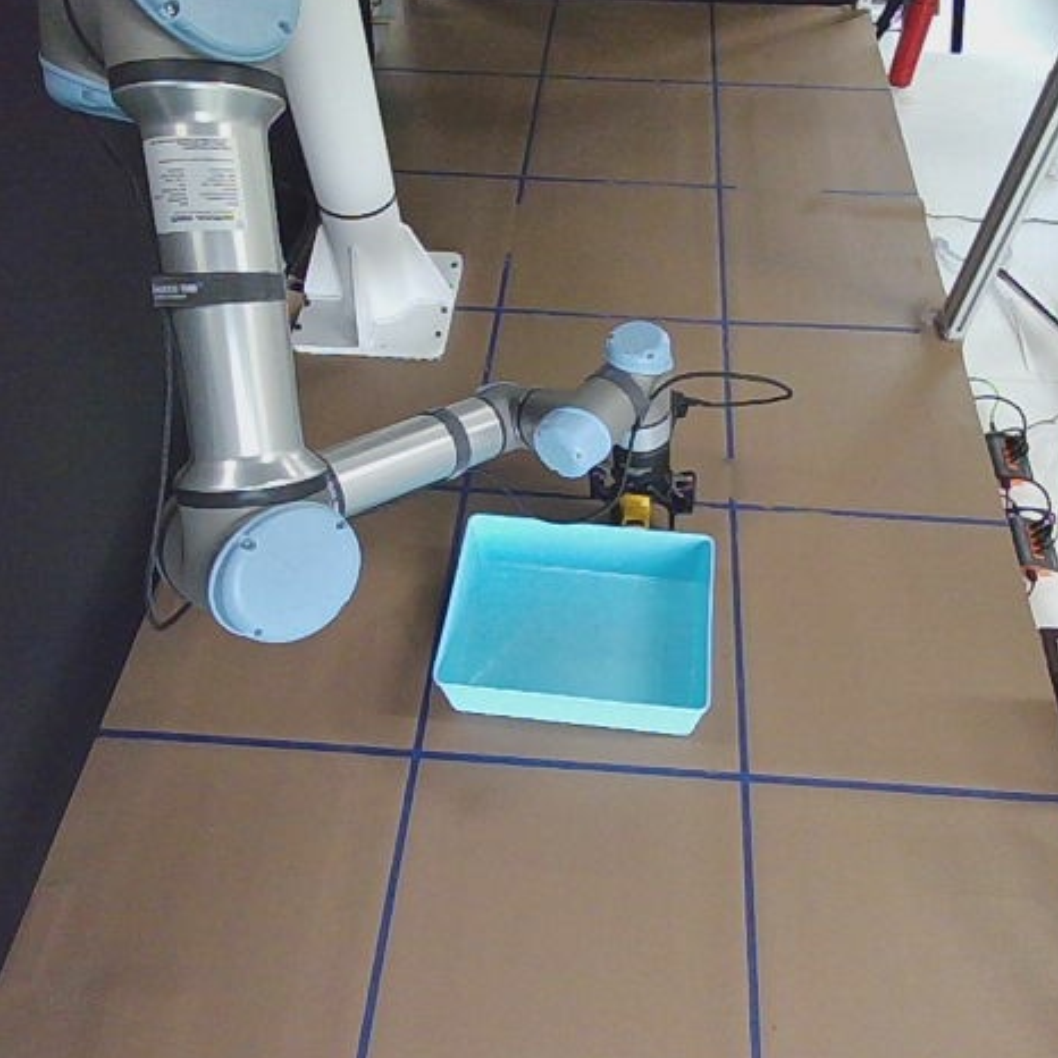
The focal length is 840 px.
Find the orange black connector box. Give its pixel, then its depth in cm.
(1009, 452), 138.0 cm
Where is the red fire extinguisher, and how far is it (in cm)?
(916, 21), 201.3 cm
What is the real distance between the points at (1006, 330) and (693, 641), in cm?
99.0
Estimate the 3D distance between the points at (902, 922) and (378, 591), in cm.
75.3
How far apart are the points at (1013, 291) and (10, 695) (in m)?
1.801
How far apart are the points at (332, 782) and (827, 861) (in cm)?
58.4
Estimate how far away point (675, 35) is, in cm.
206.4
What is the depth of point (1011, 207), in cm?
122.2
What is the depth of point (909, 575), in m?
1.169
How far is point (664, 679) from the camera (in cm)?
107.2
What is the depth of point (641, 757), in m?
1.020
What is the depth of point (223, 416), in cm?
62.5
